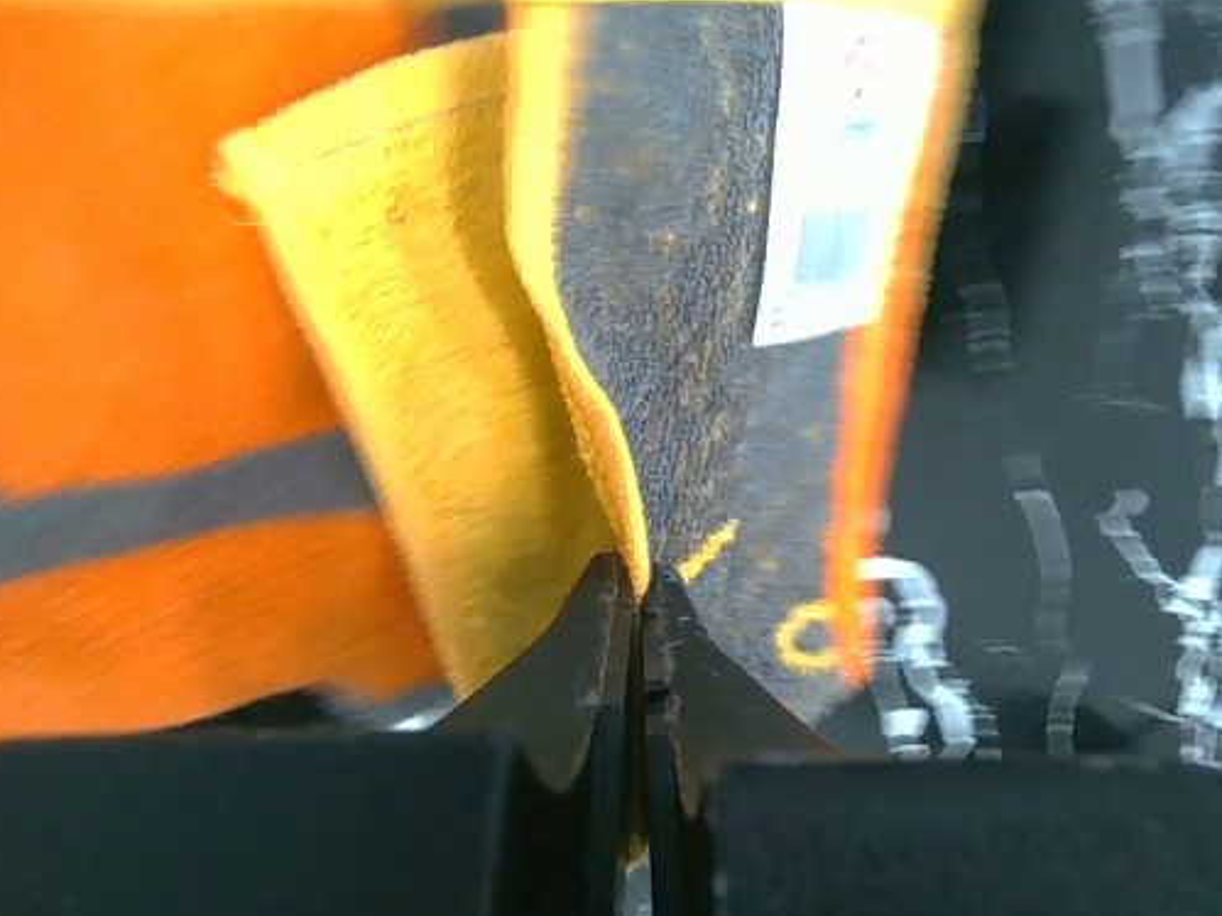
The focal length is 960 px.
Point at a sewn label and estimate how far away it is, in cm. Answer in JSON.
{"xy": [858, 67], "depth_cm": 14.4}
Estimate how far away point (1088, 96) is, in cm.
22.1
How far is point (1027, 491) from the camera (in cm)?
22.7
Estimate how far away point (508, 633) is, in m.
0.138
